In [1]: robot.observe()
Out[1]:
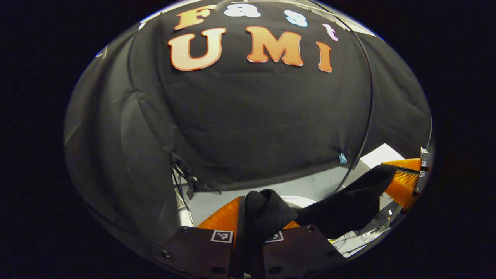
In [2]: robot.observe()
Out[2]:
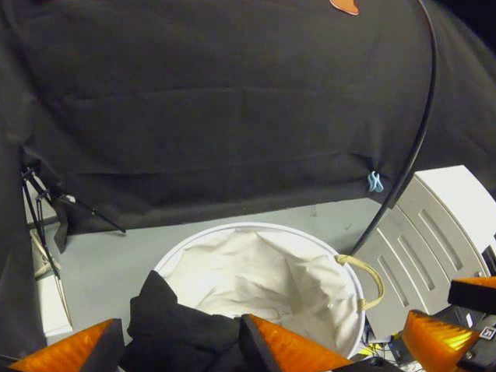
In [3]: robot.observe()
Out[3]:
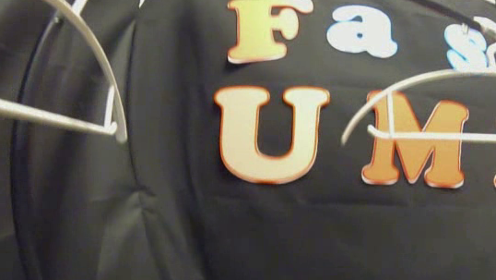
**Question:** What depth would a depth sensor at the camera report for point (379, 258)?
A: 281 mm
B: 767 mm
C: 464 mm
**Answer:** B: 767 mm

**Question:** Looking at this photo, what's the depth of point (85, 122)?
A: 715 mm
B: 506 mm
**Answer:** A: 715 mm

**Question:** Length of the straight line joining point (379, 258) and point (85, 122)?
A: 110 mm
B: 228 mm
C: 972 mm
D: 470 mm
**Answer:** C: 972 mm

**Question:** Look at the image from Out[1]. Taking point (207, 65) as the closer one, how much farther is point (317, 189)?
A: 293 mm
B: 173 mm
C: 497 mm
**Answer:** C: 497 mm

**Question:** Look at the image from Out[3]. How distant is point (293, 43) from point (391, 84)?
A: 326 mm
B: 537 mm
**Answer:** A: 326 mm

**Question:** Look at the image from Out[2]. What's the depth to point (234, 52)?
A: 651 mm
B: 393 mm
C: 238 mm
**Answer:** A: 651 mm

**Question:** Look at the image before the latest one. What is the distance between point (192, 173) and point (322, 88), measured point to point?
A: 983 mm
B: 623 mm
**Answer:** B: 623 mm

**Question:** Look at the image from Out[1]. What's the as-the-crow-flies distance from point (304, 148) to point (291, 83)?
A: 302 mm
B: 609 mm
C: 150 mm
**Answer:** B: 609 mm

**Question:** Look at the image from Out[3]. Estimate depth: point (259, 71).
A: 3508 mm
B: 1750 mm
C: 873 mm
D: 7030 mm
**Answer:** C: 873 mm

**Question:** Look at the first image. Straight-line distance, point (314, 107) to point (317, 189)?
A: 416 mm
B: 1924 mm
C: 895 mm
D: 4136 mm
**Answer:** C: 895 mm

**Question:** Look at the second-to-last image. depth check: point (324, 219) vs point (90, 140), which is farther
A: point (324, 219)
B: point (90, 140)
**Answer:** A: point (324, 219)

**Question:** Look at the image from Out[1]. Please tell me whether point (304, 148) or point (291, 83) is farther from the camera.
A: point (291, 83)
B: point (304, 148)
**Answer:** B: point (304, 148)

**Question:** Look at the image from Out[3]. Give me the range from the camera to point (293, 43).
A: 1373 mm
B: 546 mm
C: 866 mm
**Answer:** C: 866 mm

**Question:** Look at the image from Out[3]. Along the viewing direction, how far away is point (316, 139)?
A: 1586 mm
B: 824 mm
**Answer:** B: 824 mm

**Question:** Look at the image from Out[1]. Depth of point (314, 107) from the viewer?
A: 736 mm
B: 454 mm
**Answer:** A: 736 mm

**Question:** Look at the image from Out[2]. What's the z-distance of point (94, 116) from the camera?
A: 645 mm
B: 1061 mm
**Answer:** A: 645 mm

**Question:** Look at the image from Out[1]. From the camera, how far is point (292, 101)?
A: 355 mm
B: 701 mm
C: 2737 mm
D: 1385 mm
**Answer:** B: 701 mm

